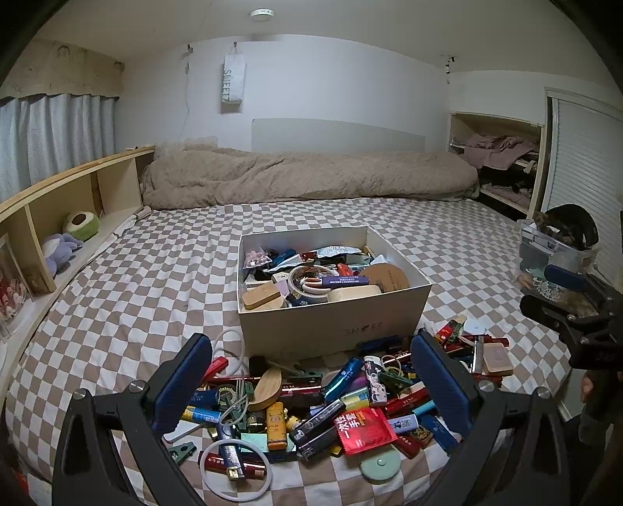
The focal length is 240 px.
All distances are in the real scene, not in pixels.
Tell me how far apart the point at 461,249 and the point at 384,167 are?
62.3 centimetres

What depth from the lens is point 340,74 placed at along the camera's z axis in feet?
3.536

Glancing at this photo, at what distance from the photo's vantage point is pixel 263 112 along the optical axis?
3.711 feet

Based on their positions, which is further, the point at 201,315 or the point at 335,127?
the point at 335,127

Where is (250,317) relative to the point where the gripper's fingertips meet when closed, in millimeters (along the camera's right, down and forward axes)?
(-76, 32, 172)

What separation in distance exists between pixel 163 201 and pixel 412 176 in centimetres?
124.9

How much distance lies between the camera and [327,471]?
8.12 inches

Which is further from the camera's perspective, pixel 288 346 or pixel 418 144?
pixel 418 144

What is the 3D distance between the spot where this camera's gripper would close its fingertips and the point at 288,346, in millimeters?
234

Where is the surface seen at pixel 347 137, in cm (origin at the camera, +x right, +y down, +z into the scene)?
(23.5, -79.0, 129.8)

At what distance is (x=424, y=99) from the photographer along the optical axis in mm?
1219

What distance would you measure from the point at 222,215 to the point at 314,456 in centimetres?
90.7

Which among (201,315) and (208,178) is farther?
(208,178)

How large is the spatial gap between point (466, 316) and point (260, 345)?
1.422 ft

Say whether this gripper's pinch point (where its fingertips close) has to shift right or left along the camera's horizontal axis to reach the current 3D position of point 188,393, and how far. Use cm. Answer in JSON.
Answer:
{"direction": "left", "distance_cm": 5.2}

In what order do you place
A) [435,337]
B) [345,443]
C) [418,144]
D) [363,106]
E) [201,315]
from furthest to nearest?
[418,144] → [363,106] → [201,315] → [435,337] → [345,443]

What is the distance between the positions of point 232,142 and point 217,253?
2.828 feet

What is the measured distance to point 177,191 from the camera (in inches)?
36.82

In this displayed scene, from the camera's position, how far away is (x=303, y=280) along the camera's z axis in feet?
1.363

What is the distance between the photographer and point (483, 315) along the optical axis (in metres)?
0.438

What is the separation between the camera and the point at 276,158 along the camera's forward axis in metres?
1.130

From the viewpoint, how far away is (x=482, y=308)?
459 millimetres

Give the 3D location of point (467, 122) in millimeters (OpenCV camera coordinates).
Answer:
(1227, -1114, 1292)

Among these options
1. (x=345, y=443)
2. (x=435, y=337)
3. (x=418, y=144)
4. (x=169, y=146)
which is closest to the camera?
(x=345, y=443)

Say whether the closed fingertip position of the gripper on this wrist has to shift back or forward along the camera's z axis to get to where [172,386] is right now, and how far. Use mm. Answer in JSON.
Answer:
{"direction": "back", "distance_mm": 57}

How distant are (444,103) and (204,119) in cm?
164.1

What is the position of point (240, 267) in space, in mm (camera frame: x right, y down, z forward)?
(-122, 1, 415)
